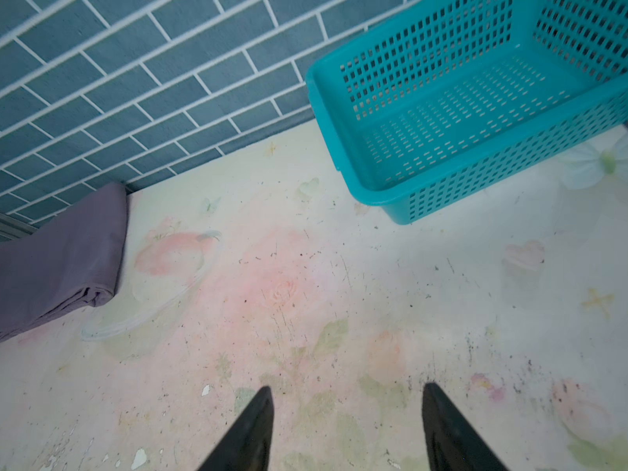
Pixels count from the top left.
Query: Roughly how far is the point at (531,421) from the trousers @ (43,268) in the actual scene? Round it.
Result: 80 cm or so.
Query: Depth of the trousers @ (43,268) from the viewer? Round it.
Result: It's about 57 cm away.
Query: How far away does the point at (597,357) sit from the point where this was shot? Round it.
Result: Approximately 20 cm.
Query: Is the point at (422,434) out past 40 cm from the camera?
Result: No.
Query: Check which of the point at (455,151) and the point at (39,203) is farther from the camera.
Result: The point at (39,203) is more distant.
Query: Can you tell if the point at (233,114) is more than 22 cm away from the camera?
Result: Yes.
Query: Depth to the point at (624,57), please. Round it.
Result: Maybe 26 cm.
